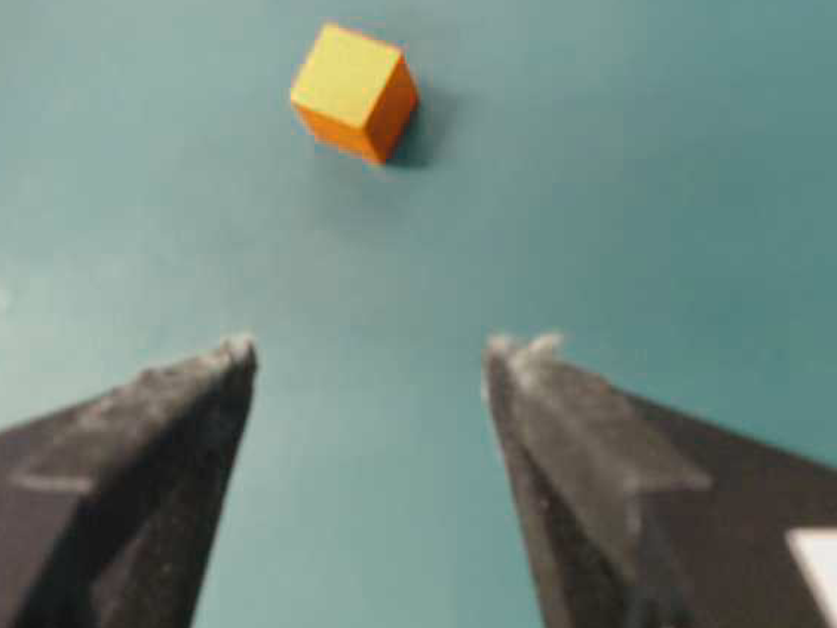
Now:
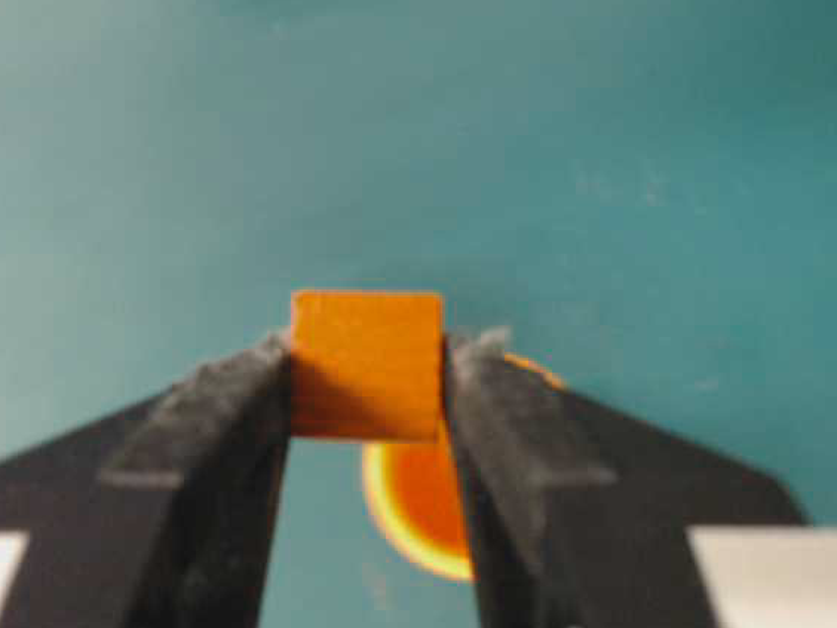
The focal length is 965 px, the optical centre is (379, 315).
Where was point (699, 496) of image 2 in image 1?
on the gripper
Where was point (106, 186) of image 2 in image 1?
[615, 36]
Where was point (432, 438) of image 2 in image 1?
moved
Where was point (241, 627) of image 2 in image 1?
on the gripper
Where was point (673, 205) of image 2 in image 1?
out of view
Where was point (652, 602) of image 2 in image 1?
on the gripper
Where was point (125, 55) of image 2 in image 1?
out of view
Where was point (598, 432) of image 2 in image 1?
on the gripper
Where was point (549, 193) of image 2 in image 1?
out of view
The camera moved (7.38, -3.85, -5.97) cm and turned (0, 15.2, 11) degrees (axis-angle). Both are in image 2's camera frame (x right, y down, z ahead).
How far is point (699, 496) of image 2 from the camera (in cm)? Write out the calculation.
In image 1: it moves with the camera, so can't triangulate
Depth by eye: about 8.6 cm
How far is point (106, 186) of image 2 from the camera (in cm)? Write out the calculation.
In image 1: (615, 36)
Lens distortion: small
Corrected for the turn = (615, 36) rotated by (0, -15.2, -11) degrees = (300, 27)
Shift in x = 300 - 106 = 194 px
Pixels from centre = 300 - 379 = -79 px
Depth = (focal length * move right - pixels from centre * move ahead) / shift = (965 * 7.38 - (-79) * (-5.97)) / 194 = (7121.7 - 471.63) / 194 = 6650.07 / 194 = 34.3 cm
